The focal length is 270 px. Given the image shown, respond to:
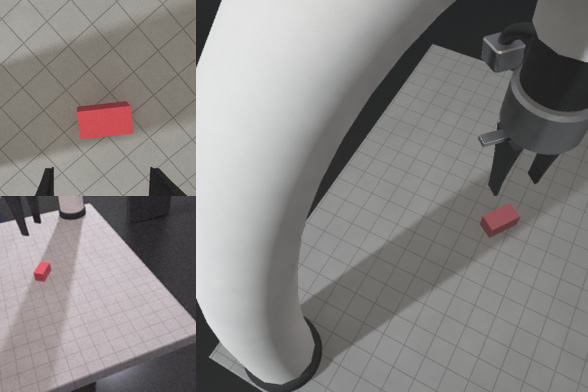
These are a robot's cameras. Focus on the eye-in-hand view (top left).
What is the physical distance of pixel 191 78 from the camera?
0.253 m

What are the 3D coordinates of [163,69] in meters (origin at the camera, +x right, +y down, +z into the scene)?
(0.058, -0.025, 0.250)

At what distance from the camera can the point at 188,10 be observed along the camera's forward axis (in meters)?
0.244

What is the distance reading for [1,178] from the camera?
0.257 meters

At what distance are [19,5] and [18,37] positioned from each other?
27 mm

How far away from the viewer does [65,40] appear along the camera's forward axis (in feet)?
0.791

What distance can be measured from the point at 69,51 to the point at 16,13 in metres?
0.058

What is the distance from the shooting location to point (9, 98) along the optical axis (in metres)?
0.246

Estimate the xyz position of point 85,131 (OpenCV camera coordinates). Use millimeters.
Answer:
(-11, 28, 230)

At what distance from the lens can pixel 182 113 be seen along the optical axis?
25.8 cm

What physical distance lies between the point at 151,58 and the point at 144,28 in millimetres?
27

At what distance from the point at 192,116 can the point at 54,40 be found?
14.4 centimetres

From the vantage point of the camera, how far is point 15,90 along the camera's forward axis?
245mm

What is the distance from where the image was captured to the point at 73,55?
244 mm

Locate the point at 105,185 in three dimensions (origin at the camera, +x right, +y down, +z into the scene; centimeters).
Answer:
(0.7, 8.4, 26.4)

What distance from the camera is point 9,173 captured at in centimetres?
25.7
